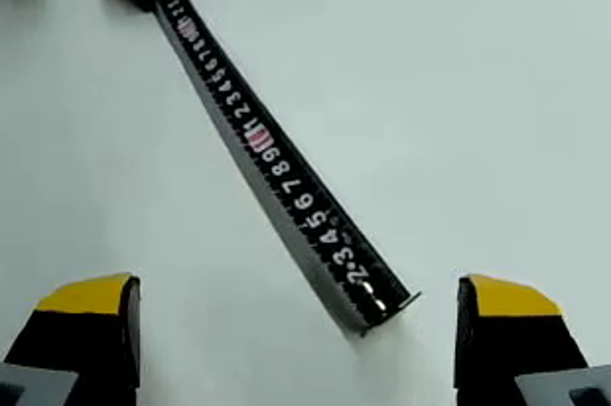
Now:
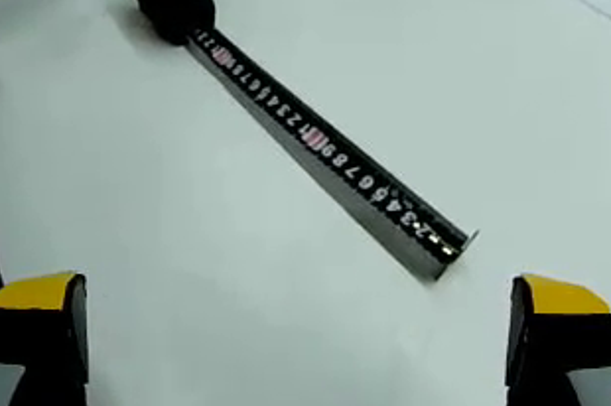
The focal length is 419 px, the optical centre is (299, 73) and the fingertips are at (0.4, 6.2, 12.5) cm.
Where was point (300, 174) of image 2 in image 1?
[238, 178]
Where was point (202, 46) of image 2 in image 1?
[169, 15]
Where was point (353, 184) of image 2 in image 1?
[288, 201]
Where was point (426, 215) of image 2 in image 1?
[365, 257]
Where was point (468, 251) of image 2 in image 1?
[406, 310]
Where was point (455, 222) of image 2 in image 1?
[396, 275]
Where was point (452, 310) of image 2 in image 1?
[372, 374]
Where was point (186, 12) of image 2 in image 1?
out of view
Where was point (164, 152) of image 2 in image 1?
[105, 133]
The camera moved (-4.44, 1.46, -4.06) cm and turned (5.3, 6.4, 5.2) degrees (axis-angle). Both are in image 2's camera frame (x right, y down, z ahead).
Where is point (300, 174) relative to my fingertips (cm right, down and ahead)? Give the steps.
Match in image 1: (238, 178)
Lens distortion: small
With the camera's turn undone = (238, 178) rotated by (-5.3, -6.4, -5.2) degrees = (199, 231)
Disparity in x = 199 − 300 = -101 px
Pixels from centre = 199 − 299 = -100 px
Depth = (focal length × move right − pixels from centre × move ahead) / disparity = (419 × (-4.44) − (-100) × (-4.06)) / (-101) = (-1860.36 − 406) / (-101) = -2266.36 / (-101) = 22.4 cm
Right of the camera = (x − centre x) × depth / focal length = (300 − 299) × 22.4 / 419 = 0.1 cm
Down from the camera = (y − centre y) × depth / focal length = (174 − 73) × 22.4 / 419 = 5.4 cm
Offset = (right, down, depth) − fingertips = (0.1, 5.4, 22.4) − (0.4, 6.2, 12.5) = (-0.3, -0.8, 9.9) cm
Between the fingers? no
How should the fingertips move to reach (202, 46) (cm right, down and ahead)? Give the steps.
Match in image 1: (169, 15)
Lens distortion: small
With the camera's turn undone = (169, 15) rotated by (-5.3, -6.4, -5.2) degrees = (114, 67)
Disparity in x = 114 − 202 = -88 px
Pixels from centre = 114 − 299 = -185 px
Depth = (focal length × move right − pixels from centre × move ahead) / disparity = (419 × (-4.44) − (-185) × (-4.06)) / (-88) = (-1860.36 − 751.1) / (-88) = -2611.46 / (-88) = 29.7 cm
Right of the camera ≈ -7.0 cm
Down from the camera ≈ -2.0 cm
Offset = (right, down, depth) − fingertips = (-7.0, -2.0, 29.7) − (0.4, 6.2, 12.5) = (-7.4, -8.2, 17.2) cm
Between the fingers? no
